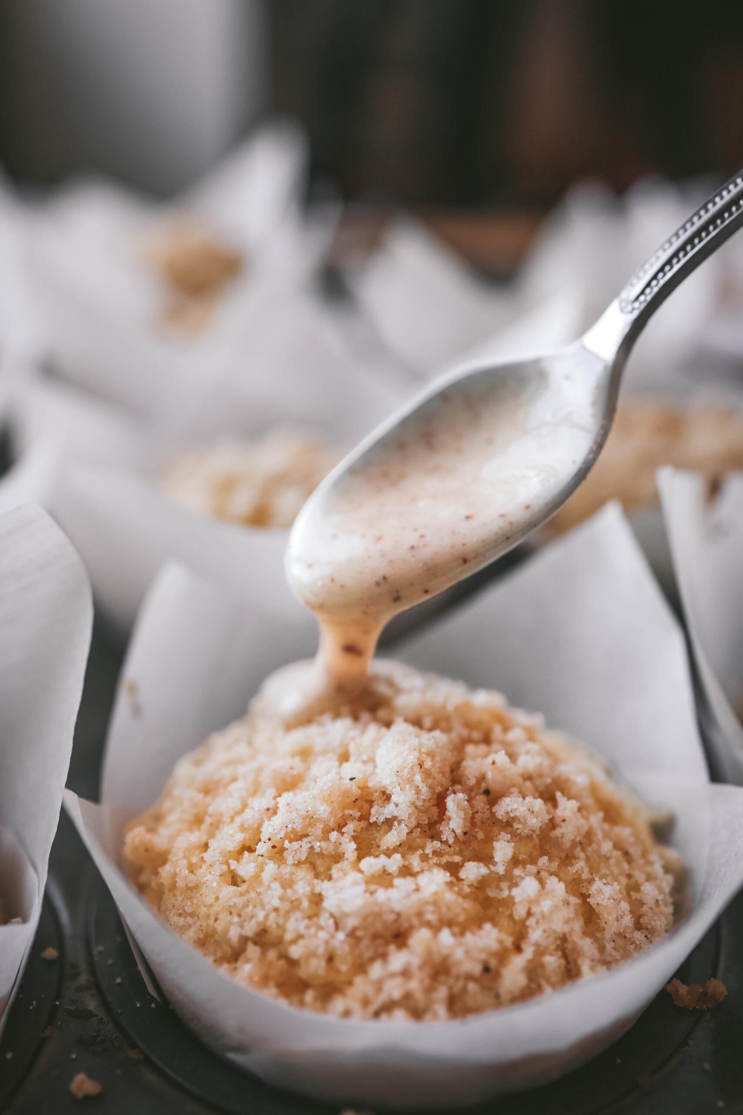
**How far is the streusel crumb located at (401, 854) to the surface at (261, 926)? Reply in plain English.**
~1.9 cm

**Does the surface at (726, 582) appear deeper in the image than the streusel crumb located at (401, 854)? (yes/no)**
Yes.

**Between the surface at (260, 794) and the surface at (243, 546), what's closest to the camera? Reply in plain English.**
The surface at (260, 794) is in front.

**Along the viewing direction, how far away is the surface at (261, 926)? Reply in plain English.**
Estimated at 16.3 cm.

**Taking depth into account, what's the distance between the surface at (260, 794) and the surface at (243, 546)? Reply in plain English.**
Around 5.7 cm.

